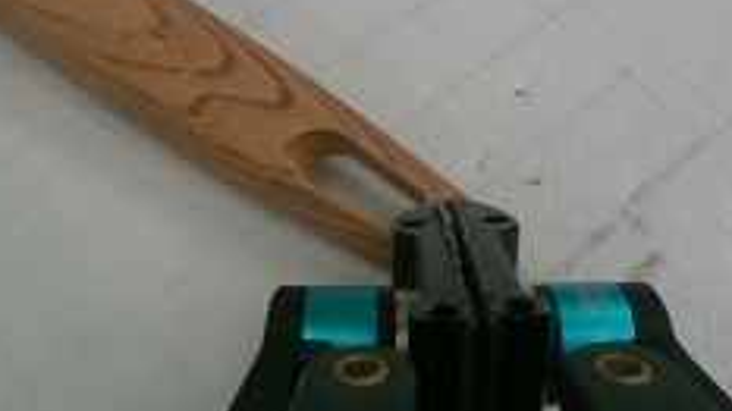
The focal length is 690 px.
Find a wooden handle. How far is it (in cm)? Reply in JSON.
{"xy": [199, 86], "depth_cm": 10.8}
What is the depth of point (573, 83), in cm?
13.1
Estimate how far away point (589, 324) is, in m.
0.076
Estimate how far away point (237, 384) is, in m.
0.103
